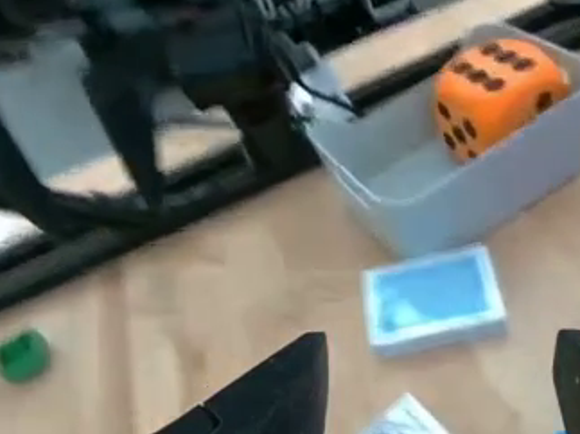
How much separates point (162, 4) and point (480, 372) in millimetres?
276

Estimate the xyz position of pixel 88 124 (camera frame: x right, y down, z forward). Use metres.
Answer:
(-0.834, -0.385, 2.641)

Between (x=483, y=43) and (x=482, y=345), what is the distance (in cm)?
26.3

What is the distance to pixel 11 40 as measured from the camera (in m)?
0.245

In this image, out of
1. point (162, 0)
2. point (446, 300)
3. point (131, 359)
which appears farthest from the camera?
point (131, 359)

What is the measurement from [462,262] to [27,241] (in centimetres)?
42.2

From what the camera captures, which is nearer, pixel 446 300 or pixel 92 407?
pixel 446 300

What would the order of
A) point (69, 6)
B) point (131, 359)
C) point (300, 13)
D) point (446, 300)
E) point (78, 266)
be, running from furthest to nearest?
point (300, 13) > point (78, 266) > point (131, 359) > point (446, 300) > point (69, 6)

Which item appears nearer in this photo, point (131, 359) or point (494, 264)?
point (494, 264)

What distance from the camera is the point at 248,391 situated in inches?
3.09

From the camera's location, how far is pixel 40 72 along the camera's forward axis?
3.247 m

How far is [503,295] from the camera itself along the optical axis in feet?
1.266

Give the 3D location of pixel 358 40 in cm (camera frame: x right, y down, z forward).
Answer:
(26.1, -65.8, 219.1)

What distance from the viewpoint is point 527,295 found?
37.9 cm

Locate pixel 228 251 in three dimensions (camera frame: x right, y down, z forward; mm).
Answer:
(-51, 31, 522)

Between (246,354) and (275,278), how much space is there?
7.1 centimetres

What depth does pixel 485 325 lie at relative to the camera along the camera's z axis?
359 mm

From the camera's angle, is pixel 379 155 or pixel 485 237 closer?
pixel 485 237

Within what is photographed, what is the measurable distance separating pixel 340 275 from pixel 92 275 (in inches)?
9.65

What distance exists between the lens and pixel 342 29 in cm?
216.7

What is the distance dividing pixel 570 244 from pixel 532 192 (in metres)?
0.051

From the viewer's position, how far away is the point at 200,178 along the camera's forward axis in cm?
58.3

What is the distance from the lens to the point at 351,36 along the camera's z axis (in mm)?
2184
